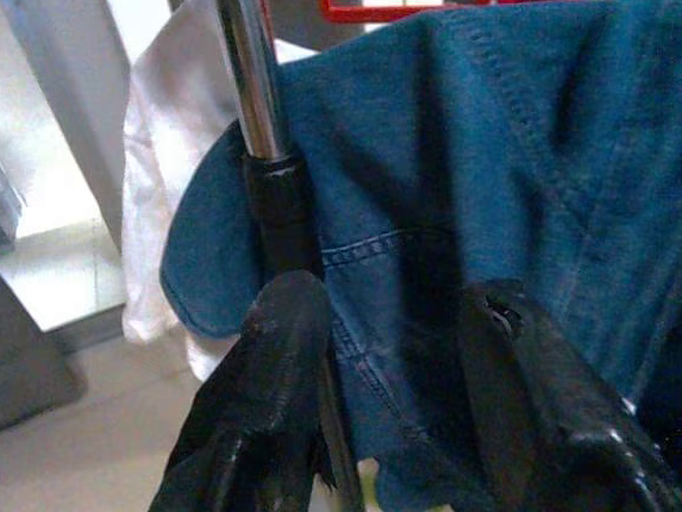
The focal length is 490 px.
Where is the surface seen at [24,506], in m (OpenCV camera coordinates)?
(-0.565, 0.447, 0.875)

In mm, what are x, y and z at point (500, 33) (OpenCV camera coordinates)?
(55, -76, 166)

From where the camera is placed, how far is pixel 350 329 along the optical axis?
25.7 centimetres

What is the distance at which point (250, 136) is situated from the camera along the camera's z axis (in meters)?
0.20

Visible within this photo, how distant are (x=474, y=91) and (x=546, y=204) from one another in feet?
0.17

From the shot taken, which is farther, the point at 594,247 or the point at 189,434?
the point at 594,247

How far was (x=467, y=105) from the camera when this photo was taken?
17.0cm

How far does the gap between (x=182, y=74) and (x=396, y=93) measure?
0.12 meters

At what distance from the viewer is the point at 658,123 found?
6.55 inches

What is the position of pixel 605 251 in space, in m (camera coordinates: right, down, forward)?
(0.102, -0.002, 0.185)

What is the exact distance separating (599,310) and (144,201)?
0.891 feet

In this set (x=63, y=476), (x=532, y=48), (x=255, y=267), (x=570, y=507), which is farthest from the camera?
(x=63, y=476)

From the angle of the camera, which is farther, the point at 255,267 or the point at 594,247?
the point at 255,267

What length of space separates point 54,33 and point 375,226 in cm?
89.7

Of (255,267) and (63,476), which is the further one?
(63,476)

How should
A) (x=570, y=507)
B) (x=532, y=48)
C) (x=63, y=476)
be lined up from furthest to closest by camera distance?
(x=63, y=476) > (x=532, y=48) > (x=570, y=507)

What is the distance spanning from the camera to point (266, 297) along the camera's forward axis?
87 millimetres

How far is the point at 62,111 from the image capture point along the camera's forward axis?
0.92m

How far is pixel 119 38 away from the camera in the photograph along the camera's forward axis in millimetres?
563

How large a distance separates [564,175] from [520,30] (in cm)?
5.3

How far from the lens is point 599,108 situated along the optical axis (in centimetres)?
16.7

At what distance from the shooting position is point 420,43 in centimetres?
17.3

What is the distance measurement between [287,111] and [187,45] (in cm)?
7.4
